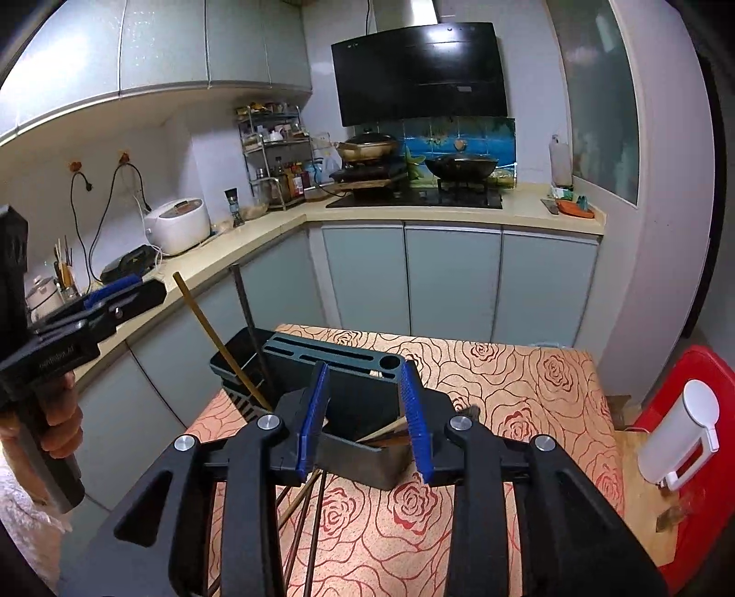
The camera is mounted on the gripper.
What's the camera depth reading for the table at (518, 390)?
Answer:
about 1.3 feet
Given pixel (214, 248) and pixel (333, 75), return the one closer to the camera.
Answer:
pixel (214, 248)
Is it more than 1.9 feet from the camera to pixel (408, 136)?
Answer:
yep
i need the depth for pixel (285, 191)
Answer:
about 4.4 feet
